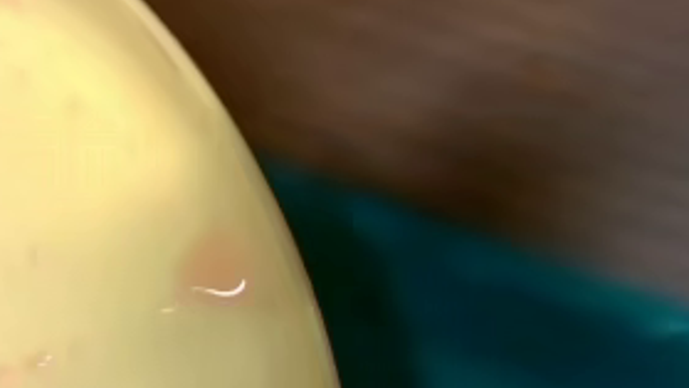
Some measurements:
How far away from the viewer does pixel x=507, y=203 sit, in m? 0.117 m
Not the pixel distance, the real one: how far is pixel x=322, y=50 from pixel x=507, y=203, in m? 0.037 m
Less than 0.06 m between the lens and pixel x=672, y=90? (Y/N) N
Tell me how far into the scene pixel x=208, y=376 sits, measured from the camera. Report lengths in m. 0.104 m
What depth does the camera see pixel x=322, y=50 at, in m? 0.125 m
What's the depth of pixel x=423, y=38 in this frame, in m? 0.122 m
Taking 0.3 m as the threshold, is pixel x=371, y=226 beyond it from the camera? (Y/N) N
